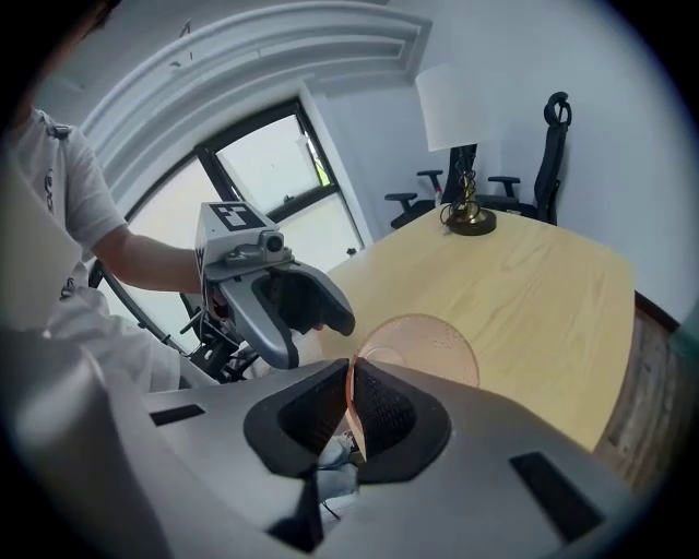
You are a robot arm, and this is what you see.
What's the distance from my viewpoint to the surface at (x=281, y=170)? 1.36 m
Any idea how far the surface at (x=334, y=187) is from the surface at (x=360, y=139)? 0.48 m
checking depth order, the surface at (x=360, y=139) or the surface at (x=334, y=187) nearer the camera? the surface at (x=360, y=139)
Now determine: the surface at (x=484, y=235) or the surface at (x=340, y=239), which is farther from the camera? the surface at (x=340, y=239)
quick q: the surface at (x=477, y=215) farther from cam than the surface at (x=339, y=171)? no
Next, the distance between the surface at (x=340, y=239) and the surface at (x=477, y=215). 1.41 m
